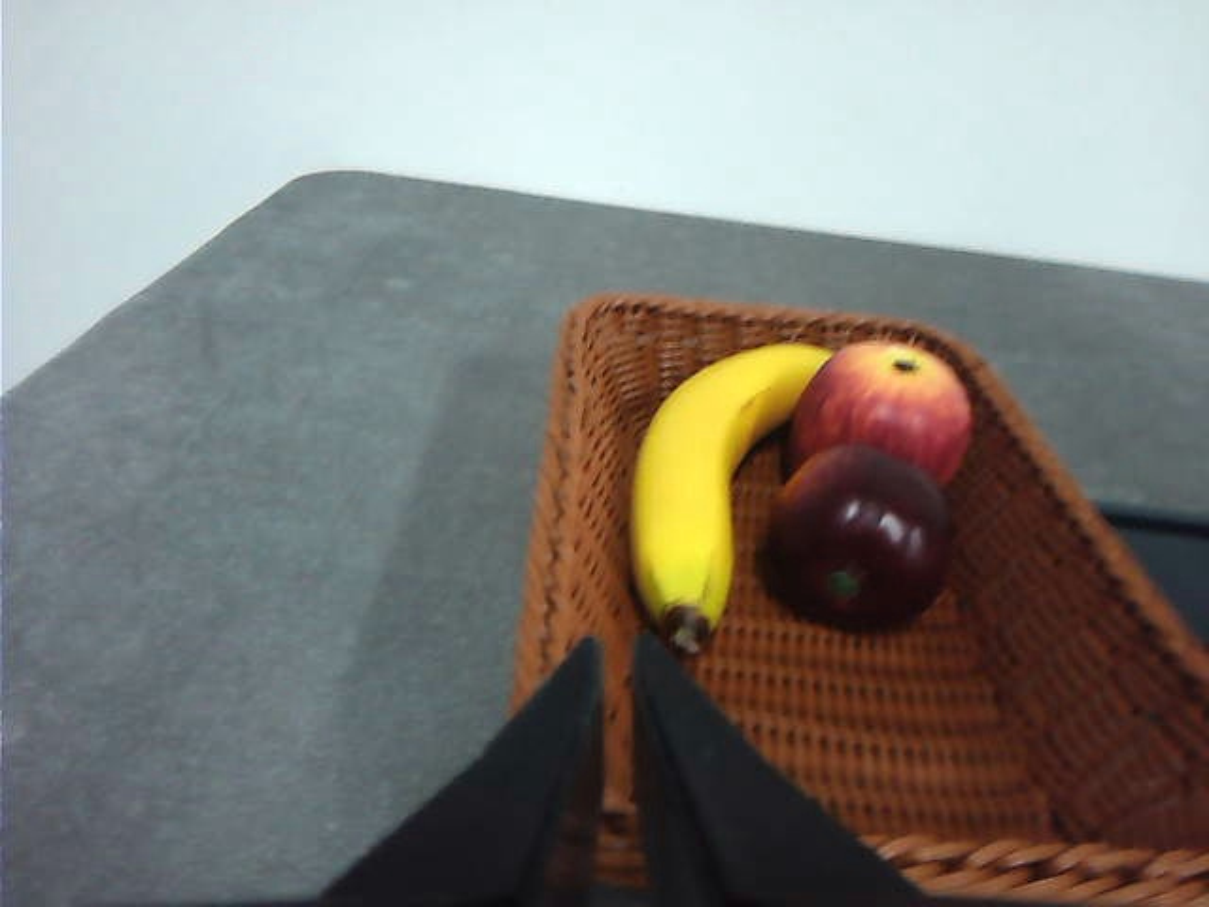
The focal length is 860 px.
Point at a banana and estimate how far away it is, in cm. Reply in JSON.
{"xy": [690, 494], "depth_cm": 30.4}
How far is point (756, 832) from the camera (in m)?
0.074
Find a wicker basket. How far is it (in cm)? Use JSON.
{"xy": [565, 494], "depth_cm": 27.4}
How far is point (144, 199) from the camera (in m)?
0.723
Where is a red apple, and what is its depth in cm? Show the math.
Position in the image: (885, 401)
Opposite edges: (800, 398), (971, 420)
Size in pixels = √((971 − 800)² + (420 − 398)²) = 172 px
True size ≈ 6.7 cm
Distance = focal length × true size / size in pixels = 860 × 6.7 / 172 = 33.5 cm
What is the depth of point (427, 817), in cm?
7.8
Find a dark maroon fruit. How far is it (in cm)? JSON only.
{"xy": [860, 537], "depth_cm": 28.5}
